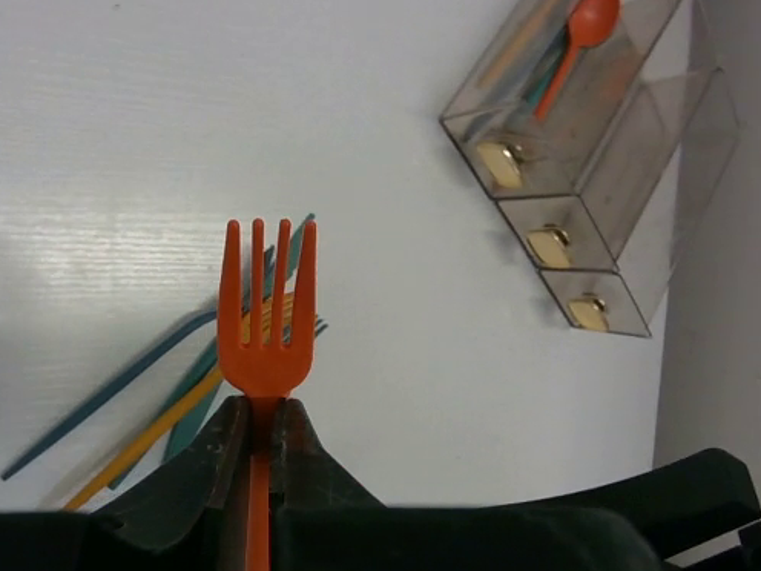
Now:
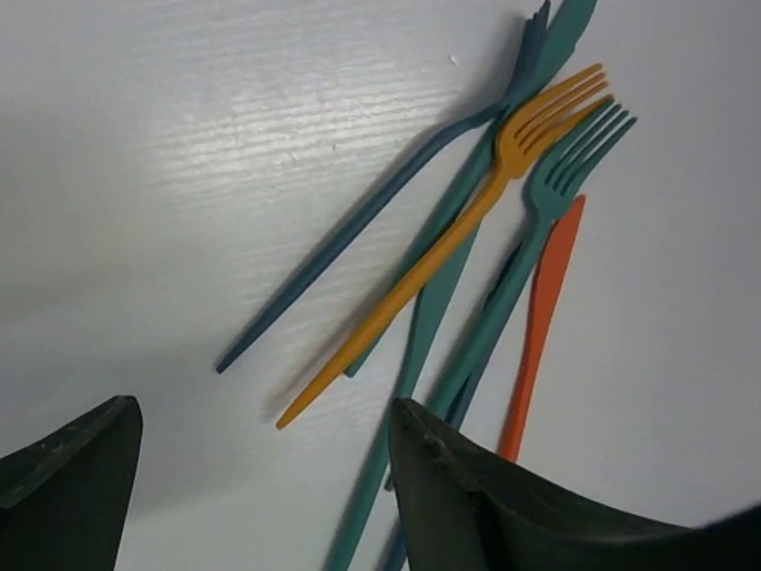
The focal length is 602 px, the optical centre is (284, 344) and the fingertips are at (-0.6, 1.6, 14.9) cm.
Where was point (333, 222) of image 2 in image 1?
[113, 370]
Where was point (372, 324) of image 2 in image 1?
[133, 449]
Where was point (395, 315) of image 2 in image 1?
[152, 443]
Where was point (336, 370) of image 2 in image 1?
[101, 484]
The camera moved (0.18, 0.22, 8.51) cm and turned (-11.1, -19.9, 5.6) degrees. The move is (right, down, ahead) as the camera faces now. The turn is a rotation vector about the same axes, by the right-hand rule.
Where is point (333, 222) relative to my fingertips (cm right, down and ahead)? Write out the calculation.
In image 1: (113, 370)
Lens distortion: small
Without the rotation = (113, 370) rotated by (11.1, 19.9, -5.6) degrees = (324, 259)
Disparity in y = 259 − 222 = 37 px
Pixels from centre = 259 − 344 = -85 px
Depth = (focal length × move down − pixels from centre × move ahead) ÷ disparity = (602 × 0.22 − (-85) × 8.51) ÷ 37 = (132.44 − (-723.35)) ÷ 37 = 855.79 ÷ 37 = 23.1 cm
Right of the camera = (x − centre x) × depth ÷ focal length = (333 − 284) × 23.1 ÷ 602 = 1.9 cm
Down from the camera = (y − centre y) × depth ÷ focal length = (222 − 344) × 23.1 ÷ 602 = -4.7 cm
Offset = (right, down, depth) − fingertips = (1.9, -4.7, 23.1) − (-0.6, 1.6, 14.9) = (2.5, -6.3, 8.2) cm
Is that point where the fingertips would close? no
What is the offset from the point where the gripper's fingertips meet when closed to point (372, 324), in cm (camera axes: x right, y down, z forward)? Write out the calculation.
In image 1: (133, 449)
Lens distortion: small
Without the rotation = (133, 449) rotated by (11.1, 19.9, -5.6) degrees = (351, 333)
Disparity in x = 351 − 372 = -21 px
Pixels from centre = 351 − 284 = 67 px
Depth = (focal length × move right − pixels from centre × move ahead) ÷ disparity = (602 × 0.18 − 67 × 8.51) ÷ (-21) = (108.36 − 570.17) ÷ (-21) = -461.81 ÷ (-21) = 22.0 cm
Right of the camera = (x − centre x) × depth ÷ focal length = (372 − 284) × 22.0 ÷ 602 = 3.2 cm
Down from the camera = (y − centre y) × depth ÷ focal length = (324 − 344) × 22.0 ÷ 602 = -0.7 cm
Offset = (right, down, depth) − fingertips = (3.2, -0.7, 22.0) − (-0.6, 1.6, 14.9) = (3.8, -2.3, 7.1) cm
Is that point where the fingertips would close? no
